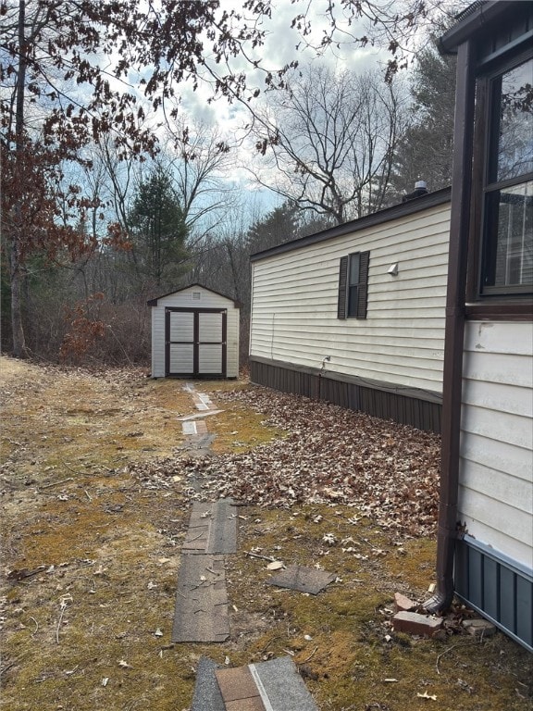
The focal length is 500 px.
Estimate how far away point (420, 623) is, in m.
2.811
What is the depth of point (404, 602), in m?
3.020
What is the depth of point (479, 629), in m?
2.718
